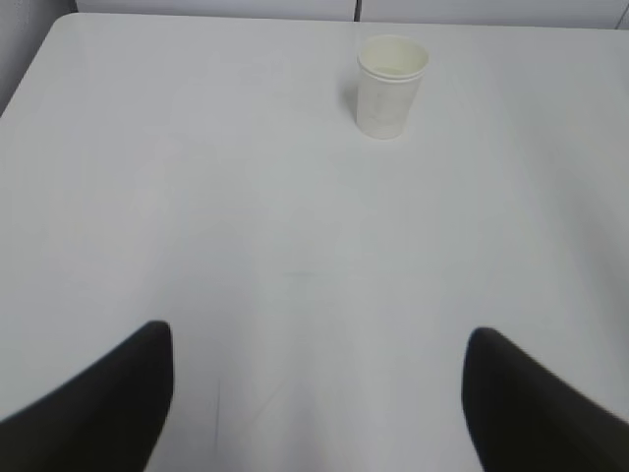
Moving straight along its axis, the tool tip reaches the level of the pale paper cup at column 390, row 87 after 14.4 inches.
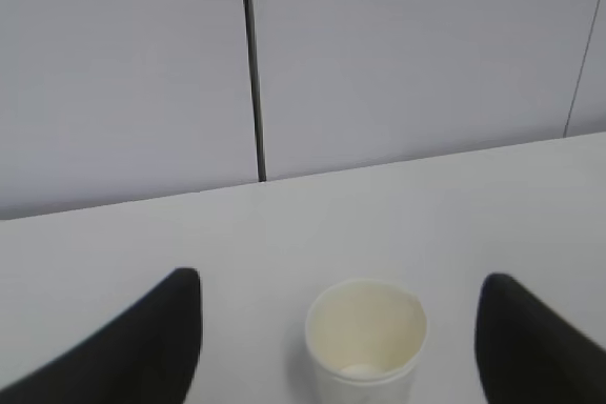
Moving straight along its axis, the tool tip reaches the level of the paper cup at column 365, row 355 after 7.7 inches.
